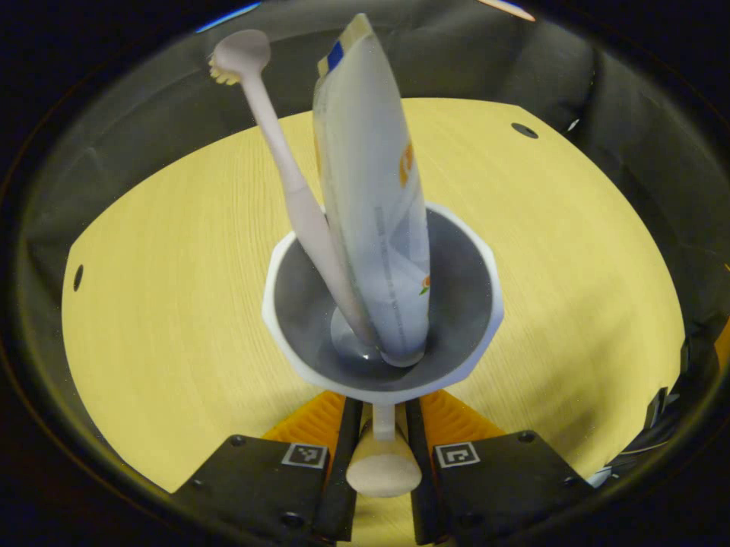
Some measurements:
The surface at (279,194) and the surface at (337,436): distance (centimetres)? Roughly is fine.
It comes to 22 centimetres.
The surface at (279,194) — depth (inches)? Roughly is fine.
About 8 inches from the camera.
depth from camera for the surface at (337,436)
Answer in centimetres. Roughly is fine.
Approximately 8 centimetres.
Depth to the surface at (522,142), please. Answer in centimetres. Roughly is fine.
Approximately 24 centimetres.
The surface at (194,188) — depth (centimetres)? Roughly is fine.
Estimated at 22 centimetres.
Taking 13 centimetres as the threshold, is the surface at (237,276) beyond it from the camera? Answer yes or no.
Yes
